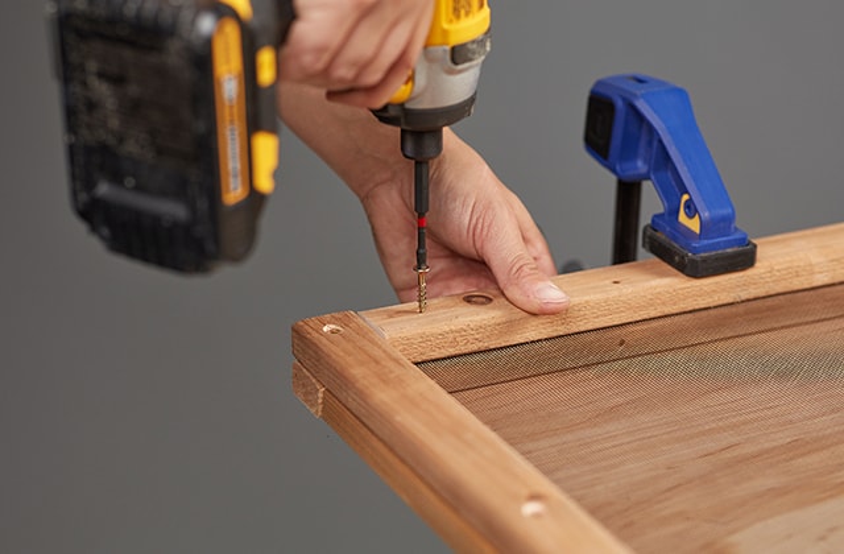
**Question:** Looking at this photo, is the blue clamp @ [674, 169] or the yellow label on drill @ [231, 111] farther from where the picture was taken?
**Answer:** the blue clamp

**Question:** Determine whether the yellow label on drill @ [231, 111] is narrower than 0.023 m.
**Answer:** yep

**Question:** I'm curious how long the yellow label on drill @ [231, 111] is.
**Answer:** 0.068 m

